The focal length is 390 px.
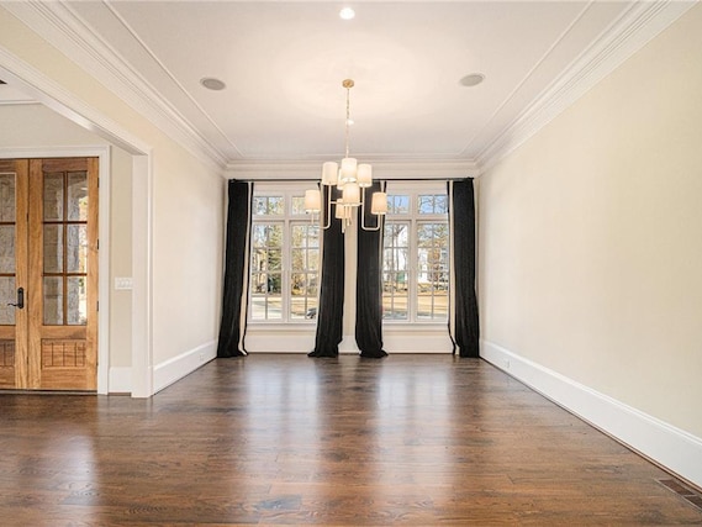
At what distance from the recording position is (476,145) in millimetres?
5341

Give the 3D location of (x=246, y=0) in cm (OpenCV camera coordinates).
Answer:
(-68, -169, 246)

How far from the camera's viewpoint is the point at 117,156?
394cm

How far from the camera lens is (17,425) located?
120 inches

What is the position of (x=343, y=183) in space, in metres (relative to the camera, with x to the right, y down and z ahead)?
(-0.07, -0.75, 3.62)

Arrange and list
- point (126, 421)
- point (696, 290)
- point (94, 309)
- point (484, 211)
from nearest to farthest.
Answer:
point (696, 290) → point (126, 421) → point (94, 309) → point (484, 211)

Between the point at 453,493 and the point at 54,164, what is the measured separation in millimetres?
4695

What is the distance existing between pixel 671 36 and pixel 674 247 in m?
1.33

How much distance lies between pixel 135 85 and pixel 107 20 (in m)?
0.84

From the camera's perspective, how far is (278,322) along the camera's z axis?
6.21 meters

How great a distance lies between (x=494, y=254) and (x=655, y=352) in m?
2.96

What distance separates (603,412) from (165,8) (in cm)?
434

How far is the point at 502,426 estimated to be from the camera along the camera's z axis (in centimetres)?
319

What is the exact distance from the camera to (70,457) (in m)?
2.53

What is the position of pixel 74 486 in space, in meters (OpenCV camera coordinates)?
(-1.61, 1.30, 2.18)

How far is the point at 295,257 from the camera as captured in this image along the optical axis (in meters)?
6.34

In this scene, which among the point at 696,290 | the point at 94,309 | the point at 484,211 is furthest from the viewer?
the point at 484,211

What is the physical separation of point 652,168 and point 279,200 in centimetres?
492

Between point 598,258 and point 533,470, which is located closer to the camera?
point 533,470

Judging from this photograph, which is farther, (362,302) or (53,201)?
(362,302)

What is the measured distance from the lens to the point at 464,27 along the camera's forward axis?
9.12ft

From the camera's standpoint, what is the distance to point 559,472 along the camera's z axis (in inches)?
97.2

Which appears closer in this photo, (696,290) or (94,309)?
(696,290)
